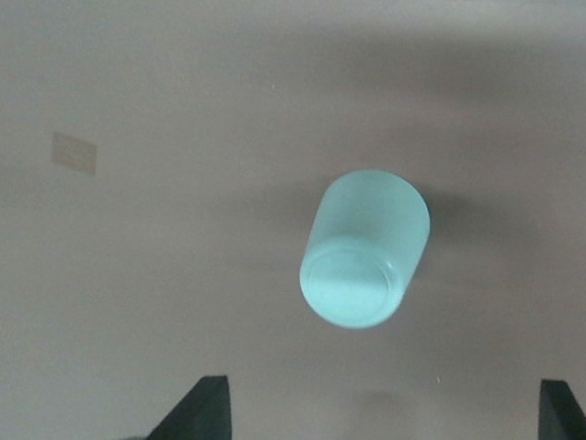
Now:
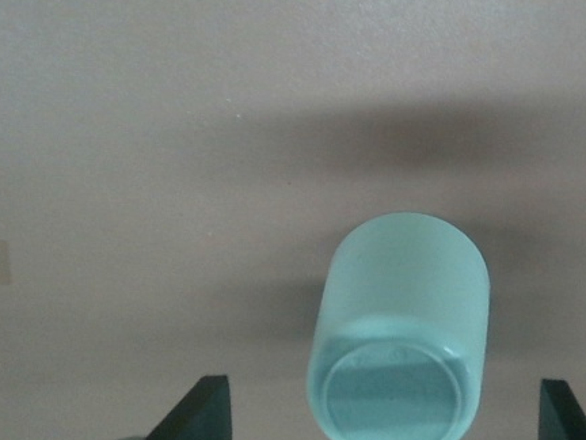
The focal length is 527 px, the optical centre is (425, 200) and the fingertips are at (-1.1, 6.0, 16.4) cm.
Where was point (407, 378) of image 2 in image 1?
[361, 276]
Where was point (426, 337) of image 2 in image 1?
[376, 254]
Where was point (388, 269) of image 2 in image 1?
[360, 210]
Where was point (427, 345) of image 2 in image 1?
[377, 259]
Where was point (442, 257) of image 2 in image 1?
[398, 209]
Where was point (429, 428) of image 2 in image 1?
[369, 307]
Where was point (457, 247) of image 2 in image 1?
[410, 204]
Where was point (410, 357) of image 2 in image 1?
[365, 263]
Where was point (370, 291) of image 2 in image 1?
[346, 221]
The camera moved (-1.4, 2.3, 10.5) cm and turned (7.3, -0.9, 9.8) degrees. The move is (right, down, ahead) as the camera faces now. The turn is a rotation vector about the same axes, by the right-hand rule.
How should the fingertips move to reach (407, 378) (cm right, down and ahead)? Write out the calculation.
Match in image 1: (361, 276)
Lens distortion: small, but there's too little parallax to triangulate reliably
Estimated depth ≈ 16.4 cm
Right of the camera = (x - centre x) * depth / focal length = (407 - 425) * 16.4 / 527 = -0.6 cm
Down from the camera = (y - centre y) * depth / focal length = (378 - 200) * 16.4 / 527 = 5.5 cm
From the fingertips = (right, down, depth) - fingertips = (-0.6, 5.5, 16.4) - (-1.1, 6.0, 16.4) = (0.5, -0.5, 0.0) cm
If I closed now, would that point be between the fingertips? yes
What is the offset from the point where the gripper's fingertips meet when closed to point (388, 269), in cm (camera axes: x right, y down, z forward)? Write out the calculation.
Match in image 1: (360, 210)
Lens distortion: small, but there's too little parallax to triangulate reliably
Estimated depth ≈ 19.4 cm
Right of the camera = (x - centre x) * depth / focal length = (388 - 425) * 19.4 / 527 = -1.4 cm
Down from the camera = (y - centre y) * depth / focal length = (269 - 200) * 19.4 / 527 = 2.5 cm
From the fingertips = (right, down, depth) - fingertips = (-1.4, 2.5, 19.4) - (-1.1, 6.0, 16.4) = (-0.3, -3.5, 3.0) cm
If I closed now, would that point be between the fingertips? no
